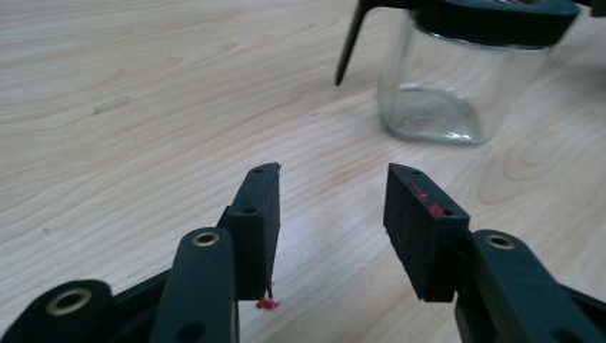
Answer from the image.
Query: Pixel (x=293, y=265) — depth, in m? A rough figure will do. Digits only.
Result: 0.13
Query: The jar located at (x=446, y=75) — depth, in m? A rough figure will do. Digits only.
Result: 0.17
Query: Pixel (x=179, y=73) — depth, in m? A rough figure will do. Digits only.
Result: 0.23
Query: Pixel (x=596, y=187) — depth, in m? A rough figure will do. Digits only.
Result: 0.18
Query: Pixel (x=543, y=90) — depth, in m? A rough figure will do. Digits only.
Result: 0.25
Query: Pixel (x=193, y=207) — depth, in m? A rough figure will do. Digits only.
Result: 0.15
